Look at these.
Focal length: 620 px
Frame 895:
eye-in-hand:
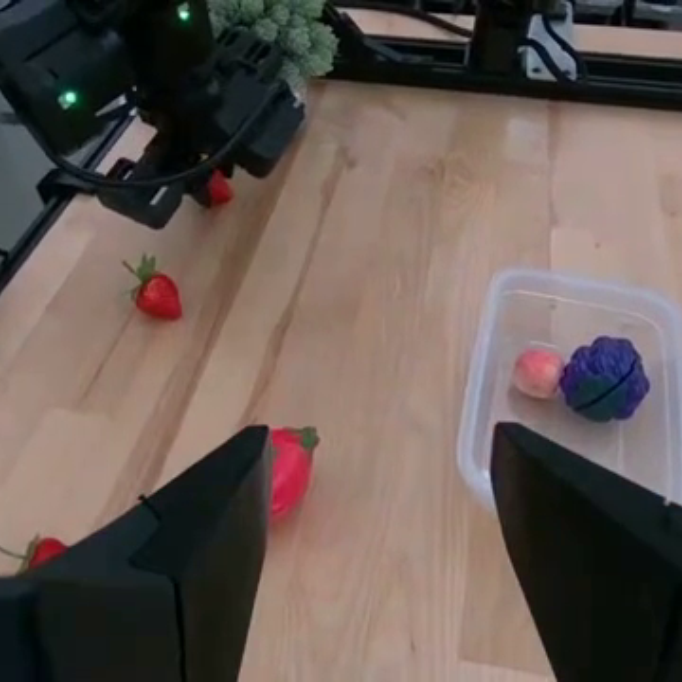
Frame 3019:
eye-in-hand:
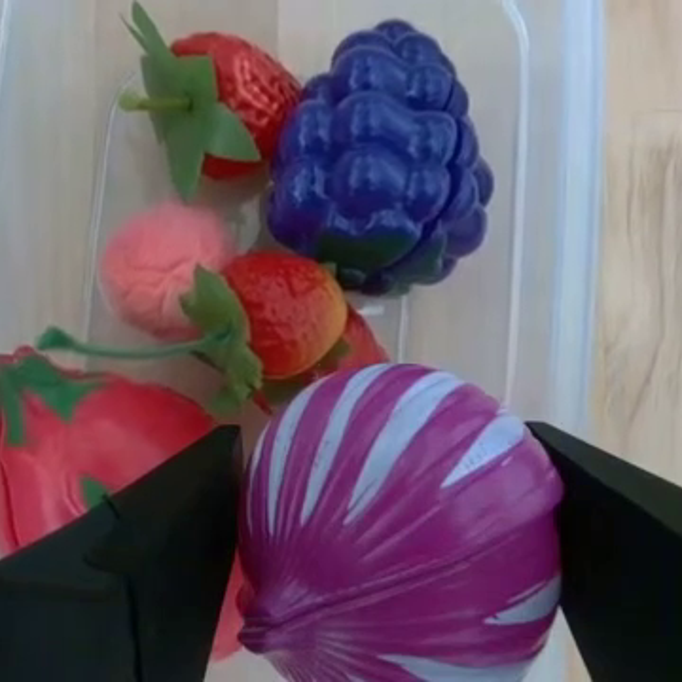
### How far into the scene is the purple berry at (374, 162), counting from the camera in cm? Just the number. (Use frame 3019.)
11.6

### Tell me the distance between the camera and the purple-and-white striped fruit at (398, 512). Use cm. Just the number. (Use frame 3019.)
7.7

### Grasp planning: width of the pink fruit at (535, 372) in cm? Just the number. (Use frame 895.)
2.9

